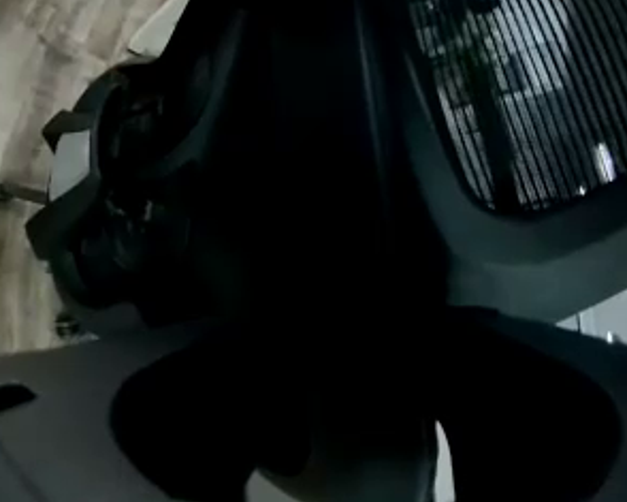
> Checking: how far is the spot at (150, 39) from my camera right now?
87.1 cm
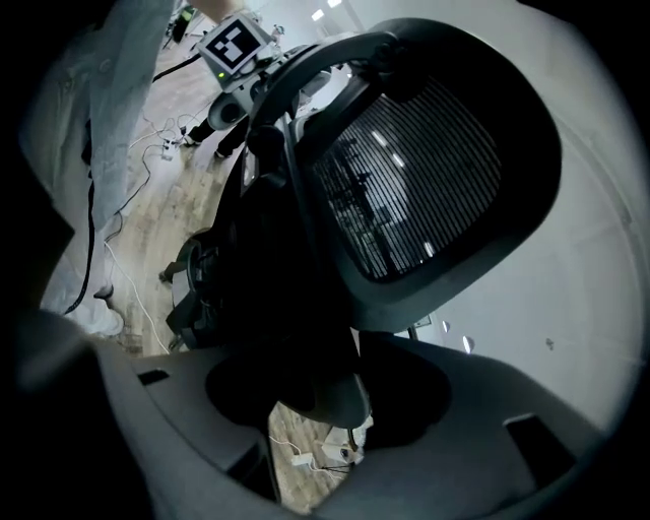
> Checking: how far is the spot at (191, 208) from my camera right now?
90.1 cm
